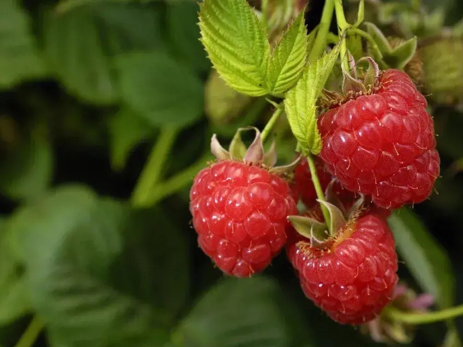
Tell me how wide the raspberry at (242, 207) is. Give it in centimeters.
Answer: It's about 2.0 cm across.
